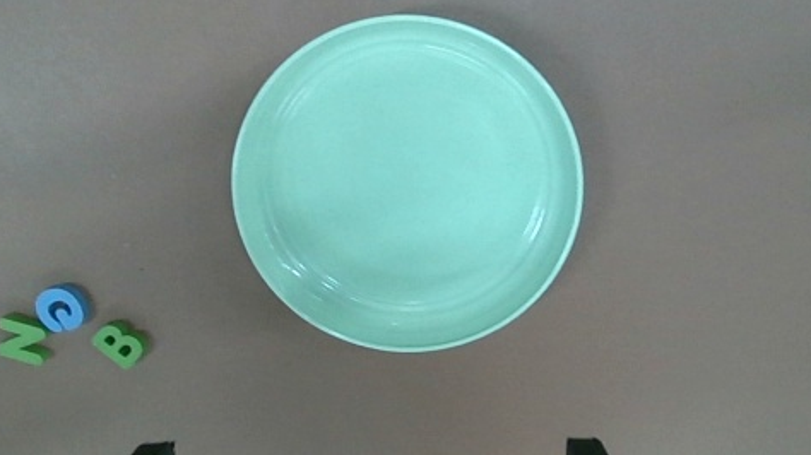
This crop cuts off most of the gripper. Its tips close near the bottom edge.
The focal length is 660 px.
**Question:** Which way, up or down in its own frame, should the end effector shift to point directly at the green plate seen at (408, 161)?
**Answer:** up

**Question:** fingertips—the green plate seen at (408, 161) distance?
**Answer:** 24.4 centimetres

